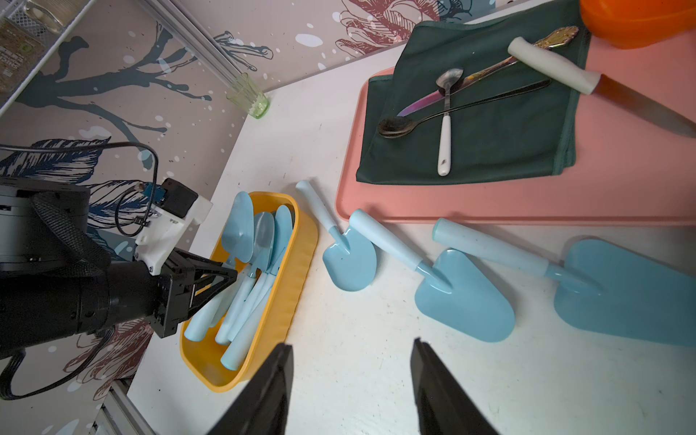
(1) For this photo, is the spot at (x=502, y=315) or the spot at (x=549, y=29) closer to the camera?
Solution: the spot at (x=502, y=315)
(2) Which has the lower depth value, the spot at (x=166, y=144) or the spot at (x=457, y=321)?
Solution: the spot at (x=457, y=321)
(3) how far away is the spot at (x=544, y=416) from the camera in this shot
[m] A rough figure will do.
Solution: 0.20 metres
(4) Estimate how far from the lens the spot at (x=558, y=283) is. [m] A rough figure will do.
Solution: 0.22 metres
(5) How far away does the spot at (x=143, y=306) sit from the point where this was shot? [m] A rough figure will do.
Solution: 0.25 metres
